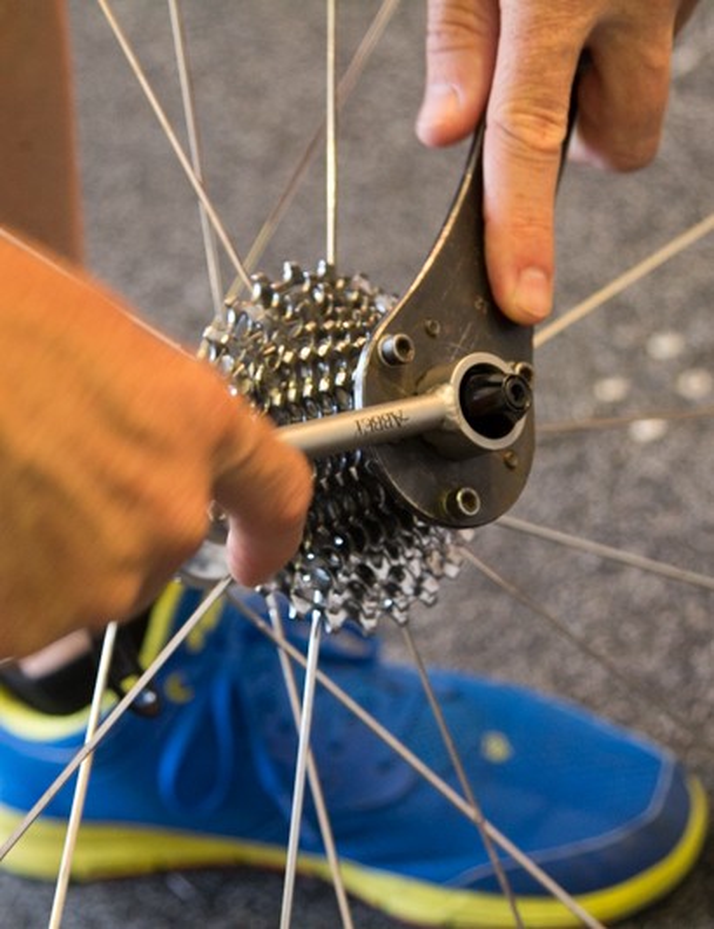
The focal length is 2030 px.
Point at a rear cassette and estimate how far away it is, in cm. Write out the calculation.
Position in the image: (349, 487)
Edge pixels: (286, 264), (377, 623)
Size in the image = √((377 - 286)² + (623 - 264)²) = 370 px
Actual size ≈ 10.8 cm
Distance = focal length · actual size / size in the image = 2030 · 10.8 / 370 = 59.3 cm
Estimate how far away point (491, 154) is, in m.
0.61
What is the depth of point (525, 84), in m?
0.61
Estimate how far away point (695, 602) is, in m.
0.86
